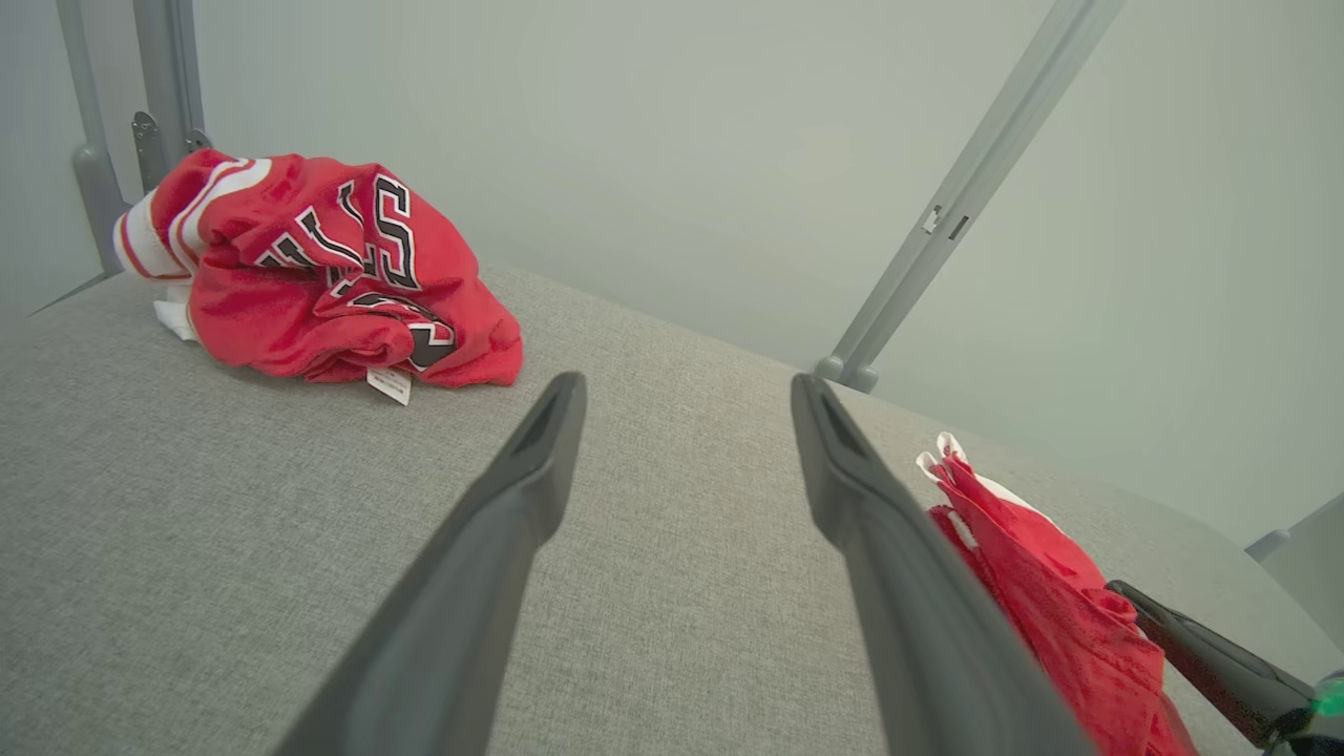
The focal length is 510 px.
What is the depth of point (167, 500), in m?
0.195
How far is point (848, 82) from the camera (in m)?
0.556
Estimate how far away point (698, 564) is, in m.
0.250
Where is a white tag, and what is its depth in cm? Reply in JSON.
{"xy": [384, 379], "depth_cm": 25.9}
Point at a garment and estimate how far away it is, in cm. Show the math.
Pixel: (323, 260)
Edge pixels: (312, 380), (326, 159)
Apparent size = √((326 − 312)² + (380 − 159)²) = 221 px
True size ≈ 11.3 cm
Distance from the camera = focal length × true size / apparent size = 510 × 11.3 / 221 = 26.1 cm
